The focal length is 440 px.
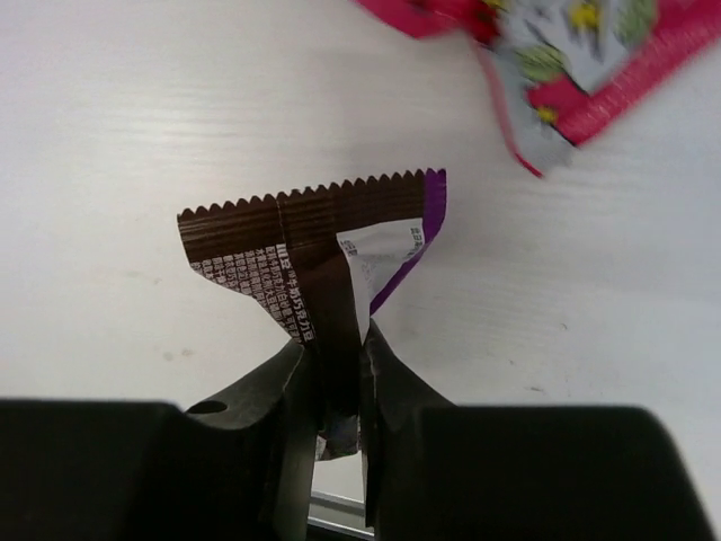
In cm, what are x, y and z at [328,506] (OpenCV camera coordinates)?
(-2.2, 15.6, 29.8)

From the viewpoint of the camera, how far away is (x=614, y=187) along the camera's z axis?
139mm

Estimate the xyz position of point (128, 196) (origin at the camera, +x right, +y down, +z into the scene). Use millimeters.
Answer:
(-103, -36, 194)

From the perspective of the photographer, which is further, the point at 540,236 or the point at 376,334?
the point at 540,236

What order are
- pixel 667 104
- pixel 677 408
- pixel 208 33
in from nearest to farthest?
1. pixel 667 104
2. pixel 208 33
3. pixel 677 408

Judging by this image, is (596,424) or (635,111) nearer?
(596,424)

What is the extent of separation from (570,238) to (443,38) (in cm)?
7.8

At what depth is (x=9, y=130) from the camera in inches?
7.53

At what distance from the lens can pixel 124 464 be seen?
0.031m

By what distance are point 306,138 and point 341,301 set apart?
72 millimetres

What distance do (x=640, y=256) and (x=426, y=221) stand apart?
86mm

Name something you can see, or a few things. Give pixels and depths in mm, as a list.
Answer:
- pink packet (586, 45): 111 mm
- dark brown packet (310, 259): 107 mm

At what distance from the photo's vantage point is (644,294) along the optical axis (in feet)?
0.512

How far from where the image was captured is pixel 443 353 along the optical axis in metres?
0.196

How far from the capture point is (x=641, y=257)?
14.9cm

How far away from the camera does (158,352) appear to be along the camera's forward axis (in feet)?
0.825

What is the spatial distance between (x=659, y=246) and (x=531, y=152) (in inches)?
2.13

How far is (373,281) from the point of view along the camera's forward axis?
0.119 metres
